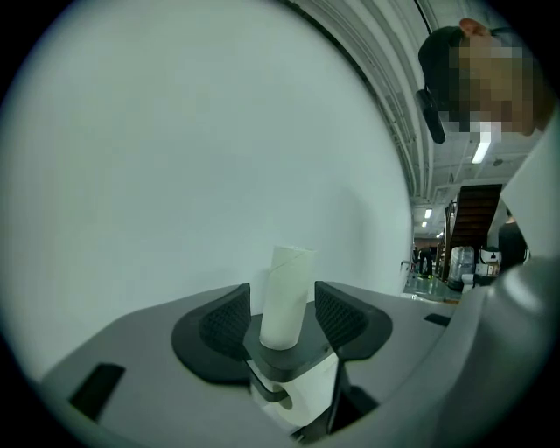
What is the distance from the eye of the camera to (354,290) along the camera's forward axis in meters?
0.064

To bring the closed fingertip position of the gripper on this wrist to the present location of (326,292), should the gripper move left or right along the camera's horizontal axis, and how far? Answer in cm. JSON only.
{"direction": "right", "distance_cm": 2.0}

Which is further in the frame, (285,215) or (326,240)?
(326,240)

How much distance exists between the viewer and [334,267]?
0.271 metres

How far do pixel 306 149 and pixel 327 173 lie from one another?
0.067 metres

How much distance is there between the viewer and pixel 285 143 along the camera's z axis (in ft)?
0.588

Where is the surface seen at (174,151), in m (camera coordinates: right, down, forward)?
(-0.101, -0.070, 0.100)

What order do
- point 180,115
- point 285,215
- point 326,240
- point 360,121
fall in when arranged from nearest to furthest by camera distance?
point 180,115
point 285,215
point 326,240
point 360,121

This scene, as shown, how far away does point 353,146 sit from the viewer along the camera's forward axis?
332mm

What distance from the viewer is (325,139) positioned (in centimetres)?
24.0

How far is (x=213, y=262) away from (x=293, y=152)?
18.5cm

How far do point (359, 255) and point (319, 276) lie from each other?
196mm

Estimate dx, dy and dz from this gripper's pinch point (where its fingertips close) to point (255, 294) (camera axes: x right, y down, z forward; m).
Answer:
(-0.038, 0.039, 0.048)

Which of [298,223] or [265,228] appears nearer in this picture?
[265,228]

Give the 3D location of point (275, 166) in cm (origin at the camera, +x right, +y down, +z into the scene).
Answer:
(-0.5, -7.6, 17.0)

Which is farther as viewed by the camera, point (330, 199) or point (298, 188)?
point (330, 199)

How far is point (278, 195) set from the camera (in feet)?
0.573

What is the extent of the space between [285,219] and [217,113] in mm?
160

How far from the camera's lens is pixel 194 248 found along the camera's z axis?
0.117m

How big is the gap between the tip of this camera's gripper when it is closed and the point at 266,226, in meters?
0.078

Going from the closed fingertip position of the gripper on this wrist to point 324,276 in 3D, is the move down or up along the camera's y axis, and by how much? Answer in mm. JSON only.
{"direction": "down", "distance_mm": 55}

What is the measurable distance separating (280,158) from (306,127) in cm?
10.2

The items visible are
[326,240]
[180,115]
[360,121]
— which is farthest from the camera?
[360,121]

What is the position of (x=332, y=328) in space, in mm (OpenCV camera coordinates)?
(31, 62, 63)

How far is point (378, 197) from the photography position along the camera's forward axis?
0.443 meters

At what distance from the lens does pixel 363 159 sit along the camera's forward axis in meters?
0.371

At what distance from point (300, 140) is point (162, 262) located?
24.8 cm
